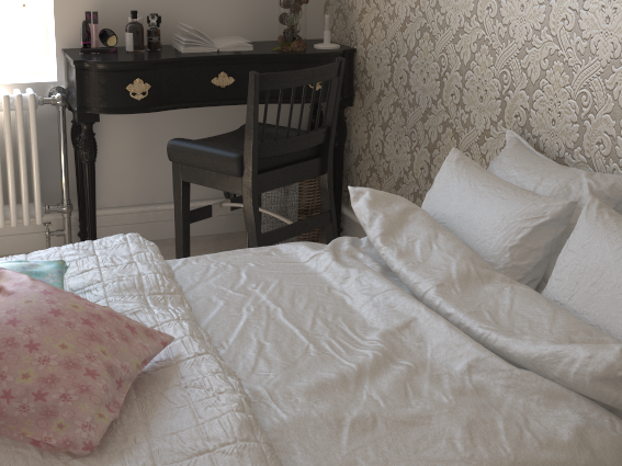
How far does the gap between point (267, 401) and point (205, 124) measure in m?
2.45

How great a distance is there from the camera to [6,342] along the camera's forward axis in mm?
1561

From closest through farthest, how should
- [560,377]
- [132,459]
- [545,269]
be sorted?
[132,459]
[560,377]
[545,269]

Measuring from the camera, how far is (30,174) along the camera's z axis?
3.81 meters

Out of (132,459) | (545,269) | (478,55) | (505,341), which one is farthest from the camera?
(478,55)

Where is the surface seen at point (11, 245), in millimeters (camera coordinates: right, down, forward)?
(-1210, 50, 3857)

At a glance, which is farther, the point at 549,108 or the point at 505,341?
the point at 549,108

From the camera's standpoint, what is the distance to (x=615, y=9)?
2333mm

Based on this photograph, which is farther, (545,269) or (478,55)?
(478,55)

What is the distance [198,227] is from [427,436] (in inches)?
103

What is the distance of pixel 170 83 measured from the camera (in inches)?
138

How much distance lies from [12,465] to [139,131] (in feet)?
8.48

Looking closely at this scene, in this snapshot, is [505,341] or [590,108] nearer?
[505,341]

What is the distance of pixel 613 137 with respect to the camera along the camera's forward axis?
240 centimetres

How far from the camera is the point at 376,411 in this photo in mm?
1679

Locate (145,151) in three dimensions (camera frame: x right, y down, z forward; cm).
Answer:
(-68, -34, 395)

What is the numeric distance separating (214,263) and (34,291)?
77cm

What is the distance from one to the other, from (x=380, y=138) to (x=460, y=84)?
0.64 m

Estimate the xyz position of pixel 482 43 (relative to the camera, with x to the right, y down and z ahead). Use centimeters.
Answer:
(51, -57, 291)

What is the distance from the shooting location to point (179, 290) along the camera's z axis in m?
2.08

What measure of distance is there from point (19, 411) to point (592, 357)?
0.94 metres

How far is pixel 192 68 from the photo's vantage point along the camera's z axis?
353cm

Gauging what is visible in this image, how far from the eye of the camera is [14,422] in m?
1.53
